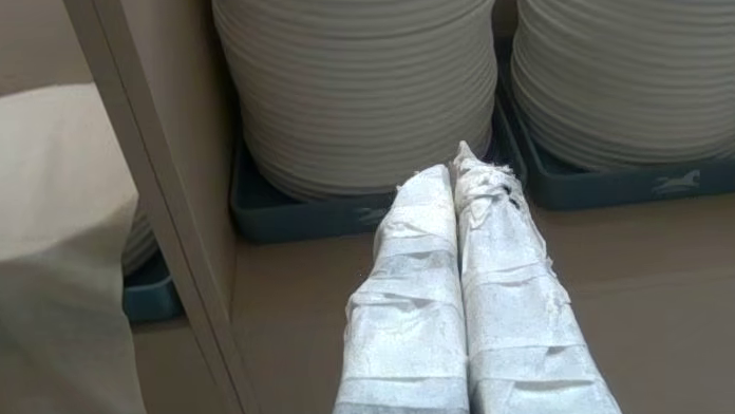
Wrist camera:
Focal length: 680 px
Estimate depth: pixel (66, 196). Reply in plain English.
Pixel (66, 196) sits about 56.6 centimeters away.
Range to pixel (0, 137)? Reply in plain English.
I'd estimate 63.5 centimeters.
Give a pixel on any white stacks, and its distance along the optical axis in cm. It may not be in the frame, in which case answer NOT_FOUND.
(362, 16), 49.0 centimeters
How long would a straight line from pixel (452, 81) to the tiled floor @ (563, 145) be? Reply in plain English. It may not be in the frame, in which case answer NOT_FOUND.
NOT_FOUND
